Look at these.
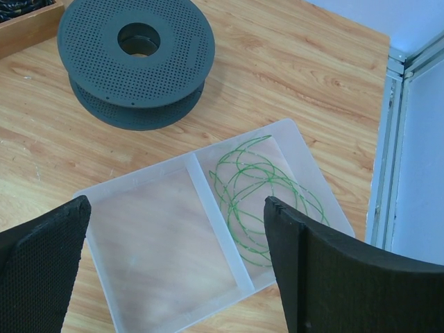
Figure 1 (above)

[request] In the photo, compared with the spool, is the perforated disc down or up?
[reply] down
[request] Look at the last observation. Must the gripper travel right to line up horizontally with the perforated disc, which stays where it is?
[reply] No
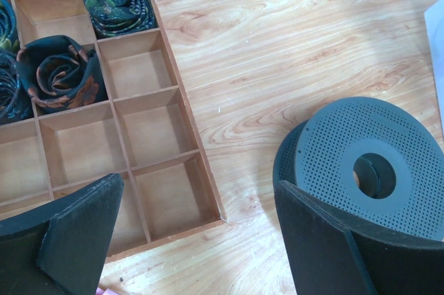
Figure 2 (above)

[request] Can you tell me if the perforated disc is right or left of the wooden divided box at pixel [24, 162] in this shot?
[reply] right
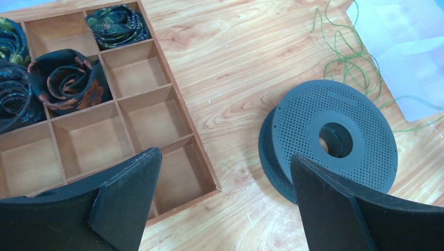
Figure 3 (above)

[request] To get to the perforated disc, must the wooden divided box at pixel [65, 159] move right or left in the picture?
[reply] right
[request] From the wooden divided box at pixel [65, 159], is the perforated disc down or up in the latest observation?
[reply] up
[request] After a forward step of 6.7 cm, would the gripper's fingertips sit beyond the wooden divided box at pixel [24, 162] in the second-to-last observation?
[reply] No
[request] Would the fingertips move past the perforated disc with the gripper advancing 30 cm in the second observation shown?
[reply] Yes
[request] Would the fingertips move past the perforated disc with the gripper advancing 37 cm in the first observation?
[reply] Yes
